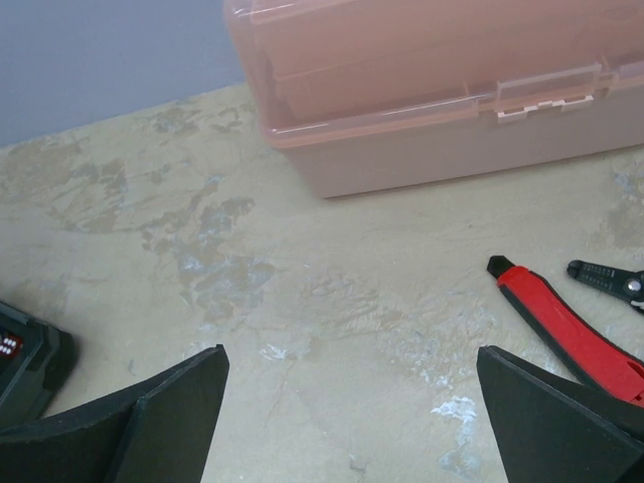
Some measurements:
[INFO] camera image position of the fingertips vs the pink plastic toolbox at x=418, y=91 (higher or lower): lower
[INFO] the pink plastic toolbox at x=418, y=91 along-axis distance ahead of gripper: 232 mm
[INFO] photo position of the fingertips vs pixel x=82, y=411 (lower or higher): higher
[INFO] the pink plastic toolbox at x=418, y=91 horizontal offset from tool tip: right: 49 mm
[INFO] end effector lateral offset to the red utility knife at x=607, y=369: right: 181 mm
